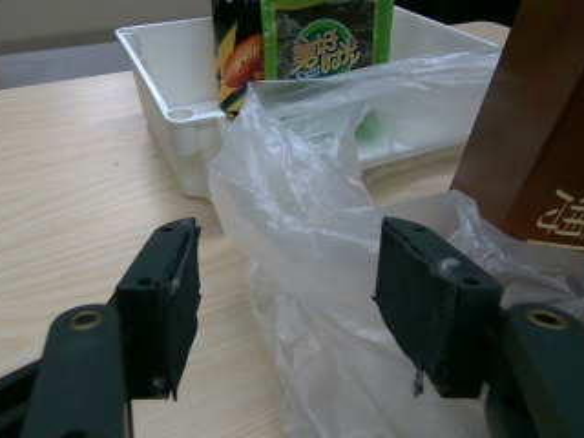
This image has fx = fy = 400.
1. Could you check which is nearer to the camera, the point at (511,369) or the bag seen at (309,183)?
The point at (511,369)
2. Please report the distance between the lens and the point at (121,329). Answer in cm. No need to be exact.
7 cm
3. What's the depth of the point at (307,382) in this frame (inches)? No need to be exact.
7 in
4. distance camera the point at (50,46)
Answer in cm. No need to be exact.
131 cm
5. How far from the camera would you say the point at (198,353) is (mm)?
208 mm
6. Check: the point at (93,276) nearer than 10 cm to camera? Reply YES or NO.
NO
